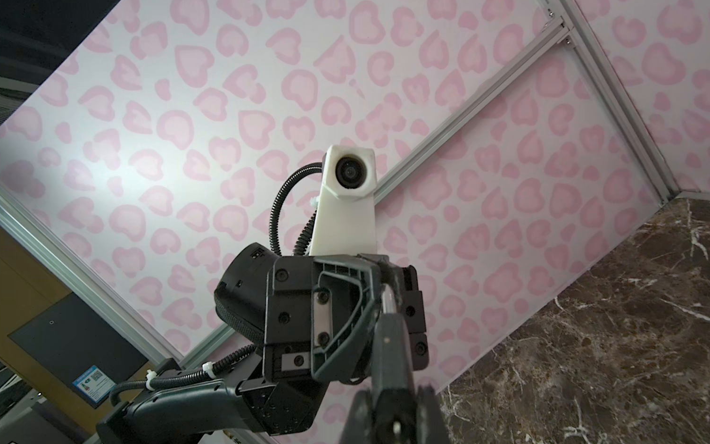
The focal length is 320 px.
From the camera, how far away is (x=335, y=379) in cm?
17.3

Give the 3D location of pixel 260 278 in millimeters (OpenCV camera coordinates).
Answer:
(-76, 44, 271)

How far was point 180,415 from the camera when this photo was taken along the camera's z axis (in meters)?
0.356

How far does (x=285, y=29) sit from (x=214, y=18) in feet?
0.425

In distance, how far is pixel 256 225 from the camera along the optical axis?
693 mm

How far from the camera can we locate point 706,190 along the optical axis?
1.728ft

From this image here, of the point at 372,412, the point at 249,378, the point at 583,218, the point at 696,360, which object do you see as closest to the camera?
the point at 372,412

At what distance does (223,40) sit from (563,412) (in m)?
0.824

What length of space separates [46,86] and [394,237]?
706 millimetres

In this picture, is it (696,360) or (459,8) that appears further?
(459,8)

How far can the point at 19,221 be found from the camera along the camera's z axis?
679 millimetres

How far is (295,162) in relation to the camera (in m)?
0.666

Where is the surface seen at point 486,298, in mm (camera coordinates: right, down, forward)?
(302, 165, 689)

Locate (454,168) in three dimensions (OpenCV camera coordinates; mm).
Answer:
(211, -104, 646)

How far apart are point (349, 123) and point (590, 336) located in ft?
1.851

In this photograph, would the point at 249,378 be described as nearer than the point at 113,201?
Yes

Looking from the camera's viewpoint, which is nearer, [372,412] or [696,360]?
[372,412]

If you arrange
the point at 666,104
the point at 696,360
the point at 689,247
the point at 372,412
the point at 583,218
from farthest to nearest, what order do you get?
the point at 583,218 → the point at 666,104 → the point at 689,247 → the point at 696,360 → the point at 372,412

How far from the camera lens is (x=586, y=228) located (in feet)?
2.119

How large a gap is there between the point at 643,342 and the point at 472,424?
0.296 metres

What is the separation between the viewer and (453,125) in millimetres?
598

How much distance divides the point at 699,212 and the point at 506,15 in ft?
1.596

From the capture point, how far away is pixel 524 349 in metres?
0.568
